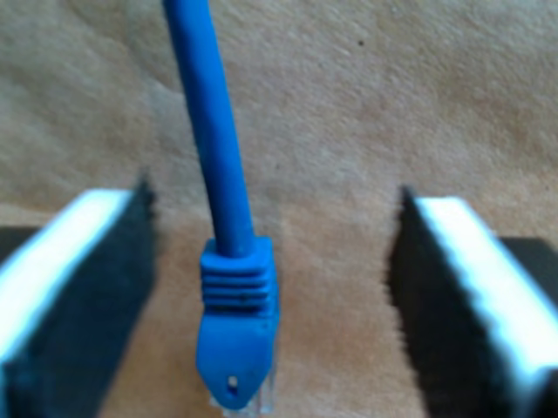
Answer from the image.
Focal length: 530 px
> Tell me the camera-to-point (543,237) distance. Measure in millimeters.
About 110 mm.
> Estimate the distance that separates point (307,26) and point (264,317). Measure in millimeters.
About 51 mm.
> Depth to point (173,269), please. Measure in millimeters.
About 105 mm.
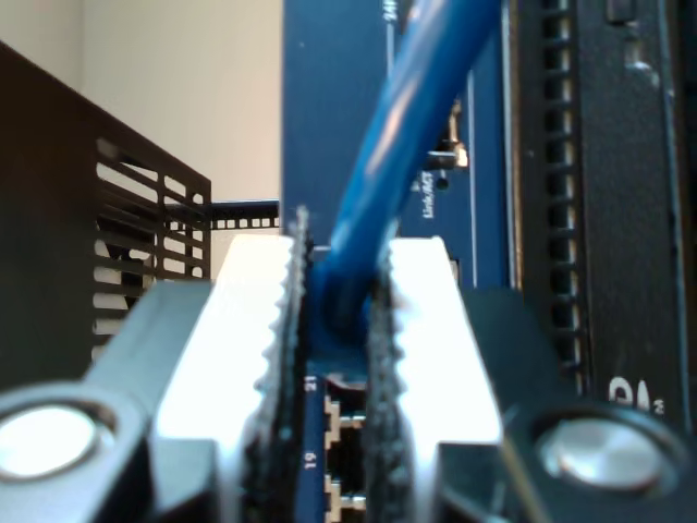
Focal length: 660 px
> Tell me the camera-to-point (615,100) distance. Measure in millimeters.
About 116 mm.
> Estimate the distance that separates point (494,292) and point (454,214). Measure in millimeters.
About 41 mm.
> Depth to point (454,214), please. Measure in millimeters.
About 130 mm.
